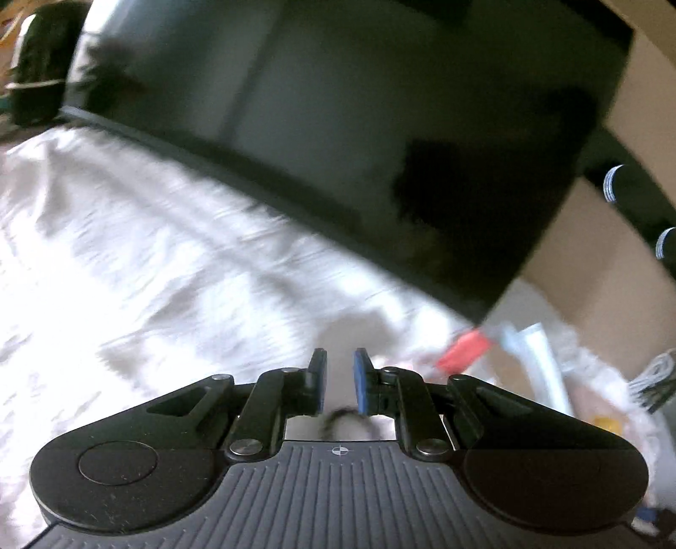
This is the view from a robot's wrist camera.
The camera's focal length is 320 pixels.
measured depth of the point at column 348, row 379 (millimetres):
289
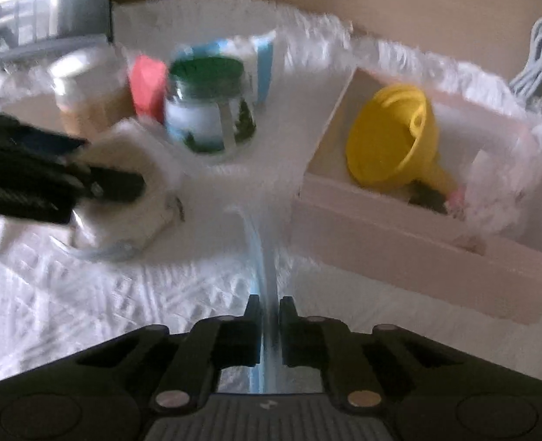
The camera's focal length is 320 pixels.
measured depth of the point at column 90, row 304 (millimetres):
185
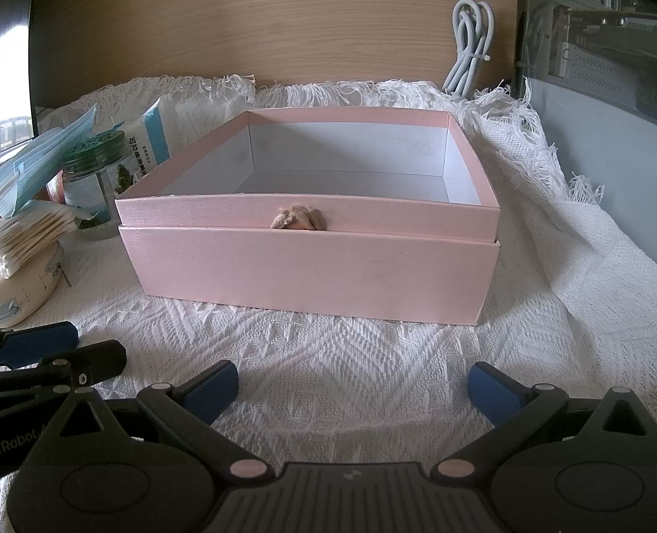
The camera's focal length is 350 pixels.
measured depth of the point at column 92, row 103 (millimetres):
348
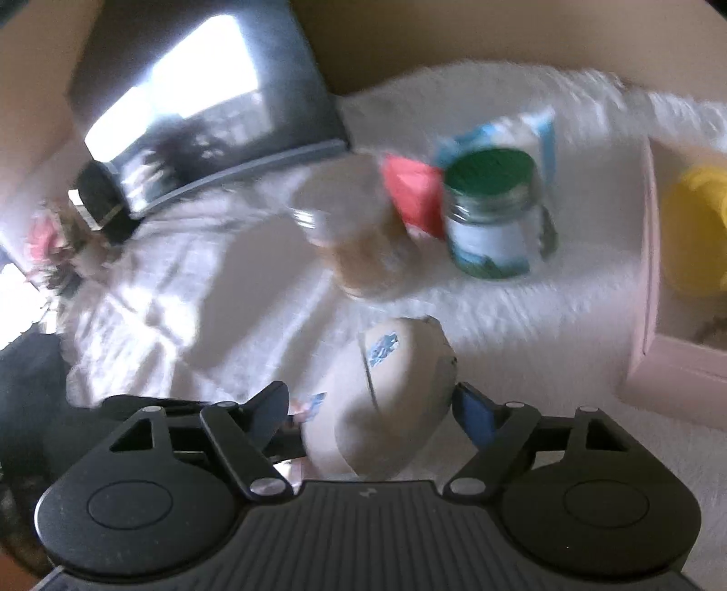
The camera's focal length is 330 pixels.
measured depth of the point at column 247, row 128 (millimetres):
336
